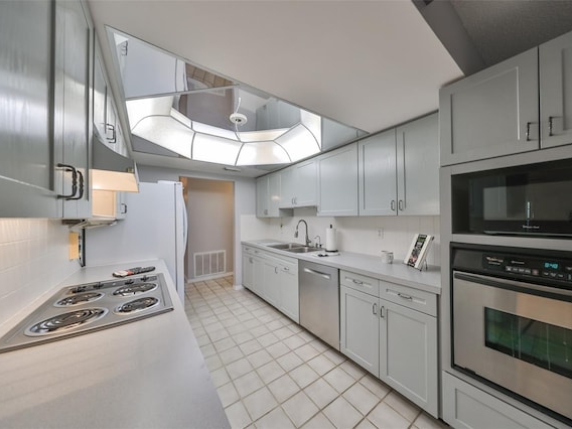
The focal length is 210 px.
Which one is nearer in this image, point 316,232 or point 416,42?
point 416,42

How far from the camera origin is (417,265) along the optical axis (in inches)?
69.1

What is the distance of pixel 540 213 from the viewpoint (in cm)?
102

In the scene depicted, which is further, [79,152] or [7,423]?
[79,152]

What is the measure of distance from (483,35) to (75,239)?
3240 millimetres

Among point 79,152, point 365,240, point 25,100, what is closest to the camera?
point 25,100

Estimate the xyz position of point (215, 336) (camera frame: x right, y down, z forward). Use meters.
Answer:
(-0.80, 1.38, 2.43)

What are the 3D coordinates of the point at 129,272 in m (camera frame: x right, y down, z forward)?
(-1.35, 0.50, 1.88)

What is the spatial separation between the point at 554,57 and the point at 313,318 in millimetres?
2465

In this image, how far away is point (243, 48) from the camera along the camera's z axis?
3.57 feet

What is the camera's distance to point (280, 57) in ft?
3.75

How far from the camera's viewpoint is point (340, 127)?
2.36m

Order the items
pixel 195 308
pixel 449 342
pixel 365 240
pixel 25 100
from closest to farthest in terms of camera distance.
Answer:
pixel 25 100
pixel 449 342
pixel 365 240
pixel 195 308

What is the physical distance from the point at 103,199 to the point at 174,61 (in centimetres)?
126

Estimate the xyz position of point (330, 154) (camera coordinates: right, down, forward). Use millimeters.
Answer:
(544, -723, 2582)

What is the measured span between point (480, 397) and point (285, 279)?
1.97 metres

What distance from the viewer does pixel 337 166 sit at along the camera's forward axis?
2493mm

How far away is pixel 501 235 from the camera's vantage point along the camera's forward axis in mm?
1134

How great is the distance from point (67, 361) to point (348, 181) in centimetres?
234

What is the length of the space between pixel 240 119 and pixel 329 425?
313cm

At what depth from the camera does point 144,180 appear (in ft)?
10.8

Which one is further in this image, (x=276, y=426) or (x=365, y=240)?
(x=365, y=240)

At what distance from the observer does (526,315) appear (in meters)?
1.02
